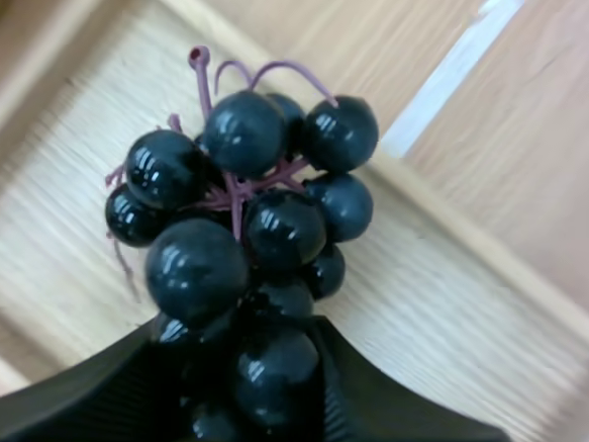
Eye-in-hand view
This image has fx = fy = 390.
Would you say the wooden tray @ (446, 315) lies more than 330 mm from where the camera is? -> No.
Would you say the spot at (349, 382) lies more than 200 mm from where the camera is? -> No.
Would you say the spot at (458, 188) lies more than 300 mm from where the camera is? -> No.
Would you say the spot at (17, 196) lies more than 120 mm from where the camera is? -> Yes.
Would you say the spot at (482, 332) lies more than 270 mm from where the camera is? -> No.
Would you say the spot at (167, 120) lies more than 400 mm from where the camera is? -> No.
